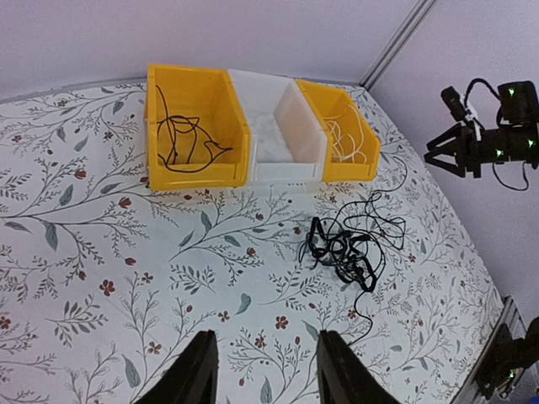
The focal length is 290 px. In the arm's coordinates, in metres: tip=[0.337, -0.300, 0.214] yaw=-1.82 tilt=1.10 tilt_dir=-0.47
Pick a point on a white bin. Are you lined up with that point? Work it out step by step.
White bin: pixel (289, 140)
Going straight down, the gripper lands at: (186, 358)
Error right in the image ~ 0.119 m
Error up in the image ~ 0.334 m
Image right, in the arm's axes = (cos(yaw), sin(yaw)) = (cos(-1.82), sin(-1.82)) = (-0.247, -0.969)
Image up, in the arm's axes = (-sin(yaw), cos(yaw)) = (0.969, -0.247)
Move = error right * image right + error up * image up = 0.119 * (-0.247, -0.969) + 0.334 * (0.969, -0.247) = (0.294, -0.198) m
New position = tip + move = (0.337, -0.300) + (0.294, -0.198) = (0.631, -0.498) m
Length of the move = sqrt(0.294**2 + (-0.198)**2) = 0.354 m
Lined up (within 0.02 m)? 0.354 >= 0.02, so no
